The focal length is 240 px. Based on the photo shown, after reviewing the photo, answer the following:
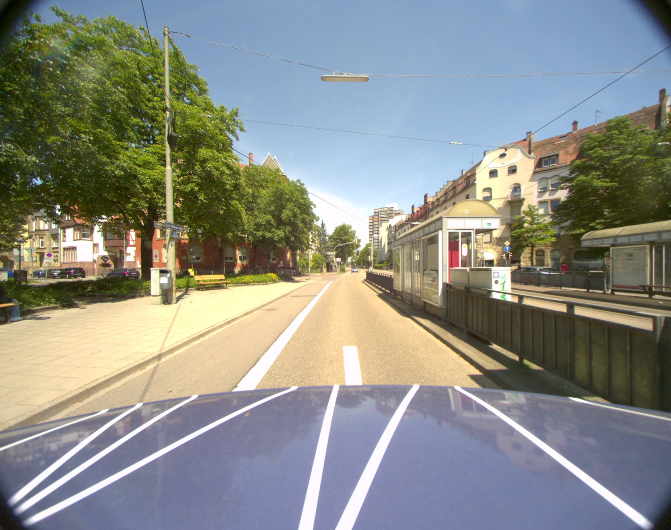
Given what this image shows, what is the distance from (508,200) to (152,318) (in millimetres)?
44501

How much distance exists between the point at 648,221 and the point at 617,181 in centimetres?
432

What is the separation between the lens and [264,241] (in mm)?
21176

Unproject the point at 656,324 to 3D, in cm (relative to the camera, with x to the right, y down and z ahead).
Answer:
(873, 154, 643)

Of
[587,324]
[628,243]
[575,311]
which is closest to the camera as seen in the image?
[587,324]

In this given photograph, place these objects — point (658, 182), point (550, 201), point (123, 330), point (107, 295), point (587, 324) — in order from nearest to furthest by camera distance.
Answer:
point (587, 324) → point (123, 330) → point (107, 295) → point (658, 182) → point (550, 201)

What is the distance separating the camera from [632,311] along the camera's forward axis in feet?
26.5

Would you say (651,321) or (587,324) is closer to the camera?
(587,324)

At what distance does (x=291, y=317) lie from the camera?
25.5 feet

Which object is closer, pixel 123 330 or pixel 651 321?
pixel 123 330

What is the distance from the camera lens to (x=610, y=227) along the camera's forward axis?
18.1 metres

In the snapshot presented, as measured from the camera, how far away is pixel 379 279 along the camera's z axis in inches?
604

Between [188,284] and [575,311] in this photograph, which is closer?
[575,311]

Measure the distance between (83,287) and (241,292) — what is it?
290 inches

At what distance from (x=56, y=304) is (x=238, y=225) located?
972 centimetres

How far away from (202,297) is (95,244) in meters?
48.1

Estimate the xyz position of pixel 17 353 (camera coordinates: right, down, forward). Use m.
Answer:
(-5.67, 1.52, 4.19)

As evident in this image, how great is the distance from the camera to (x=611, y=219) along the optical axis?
1819 centimetres

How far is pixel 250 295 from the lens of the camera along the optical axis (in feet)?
41.9

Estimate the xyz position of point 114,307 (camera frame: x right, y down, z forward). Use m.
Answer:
(-8.02, 1.44, 8.49)

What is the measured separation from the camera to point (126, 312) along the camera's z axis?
7.70 meters

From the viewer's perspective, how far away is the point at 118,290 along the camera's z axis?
1081 centimetres

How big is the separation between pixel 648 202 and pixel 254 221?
97.2 feet
